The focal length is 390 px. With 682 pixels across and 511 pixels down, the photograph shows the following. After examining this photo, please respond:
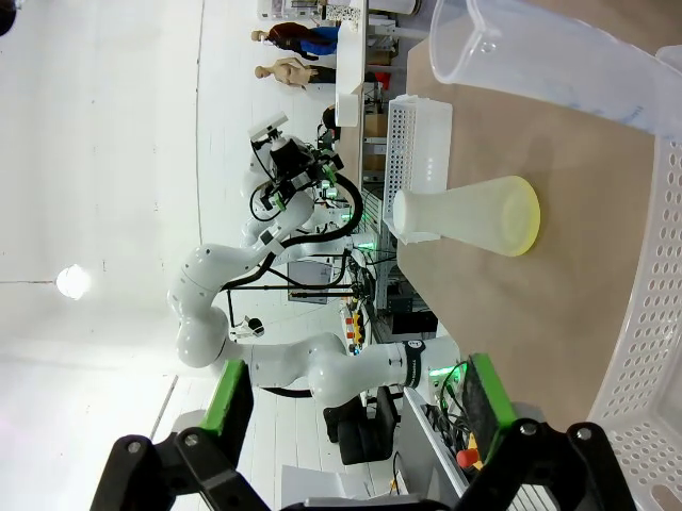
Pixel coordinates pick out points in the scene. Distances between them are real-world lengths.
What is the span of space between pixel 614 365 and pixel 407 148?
694mm

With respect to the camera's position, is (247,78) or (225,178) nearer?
(247,78)

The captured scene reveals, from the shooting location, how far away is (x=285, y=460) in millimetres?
2936

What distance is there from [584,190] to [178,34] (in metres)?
4.516

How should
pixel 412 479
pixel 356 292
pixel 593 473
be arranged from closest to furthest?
pixel 593 473 → pixel 412 479 → pixel 356 292

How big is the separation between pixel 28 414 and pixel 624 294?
3978 millimetres

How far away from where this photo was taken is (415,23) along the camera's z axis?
10.327 ft

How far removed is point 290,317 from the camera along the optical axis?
4011 millimetres

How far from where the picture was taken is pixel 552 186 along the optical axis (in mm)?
399

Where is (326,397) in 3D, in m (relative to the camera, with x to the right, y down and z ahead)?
(-0.038, 0.318, 0.868)

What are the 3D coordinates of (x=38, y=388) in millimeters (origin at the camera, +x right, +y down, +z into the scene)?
(-2968, 1231, 2785)

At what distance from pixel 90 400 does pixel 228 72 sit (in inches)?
145.30

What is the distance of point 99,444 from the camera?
246.7 centimetres

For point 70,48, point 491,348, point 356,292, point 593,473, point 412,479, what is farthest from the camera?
point 70,48

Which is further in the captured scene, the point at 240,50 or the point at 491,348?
the point at 240,50

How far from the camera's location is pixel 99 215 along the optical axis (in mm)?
3983

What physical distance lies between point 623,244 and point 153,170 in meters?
4.559

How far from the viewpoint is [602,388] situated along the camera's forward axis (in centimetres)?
22.7

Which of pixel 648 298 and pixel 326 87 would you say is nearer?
pixel 648 298

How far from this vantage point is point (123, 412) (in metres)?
2.927

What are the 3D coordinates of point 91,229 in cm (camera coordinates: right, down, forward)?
(-306.5, -39.7, 400.3)

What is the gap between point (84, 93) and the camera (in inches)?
134.39

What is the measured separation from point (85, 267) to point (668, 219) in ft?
17.216
